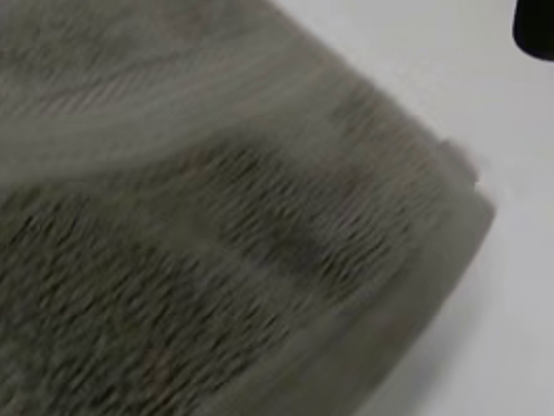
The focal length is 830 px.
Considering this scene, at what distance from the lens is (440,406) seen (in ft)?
0.700

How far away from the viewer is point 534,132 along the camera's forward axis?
0.380 m

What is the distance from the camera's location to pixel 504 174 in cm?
33.1

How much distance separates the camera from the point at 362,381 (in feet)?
0.663

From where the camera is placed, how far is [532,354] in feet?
0.828

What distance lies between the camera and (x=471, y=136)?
1.112ft

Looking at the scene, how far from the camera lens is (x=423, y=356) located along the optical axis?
0.223m
